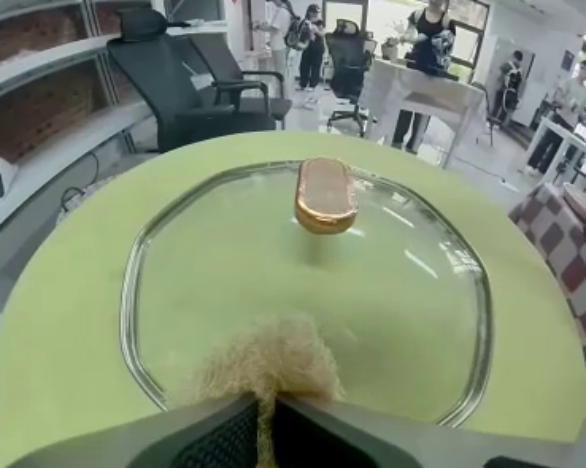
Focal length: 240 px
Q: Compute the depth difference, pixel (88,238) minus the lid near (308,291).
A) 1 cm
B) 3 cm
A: B)
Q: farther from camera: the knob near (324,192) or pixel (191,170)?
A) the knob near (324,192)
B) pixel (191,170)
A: B)
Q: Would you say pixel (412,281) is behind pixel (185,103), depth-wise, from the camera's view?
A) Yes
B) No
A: B)
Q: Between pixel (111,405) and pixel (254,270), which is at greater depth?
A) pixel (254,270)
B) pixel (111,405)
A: A)
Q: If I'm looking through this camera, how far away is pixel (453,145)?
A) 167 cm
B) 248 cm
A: A)
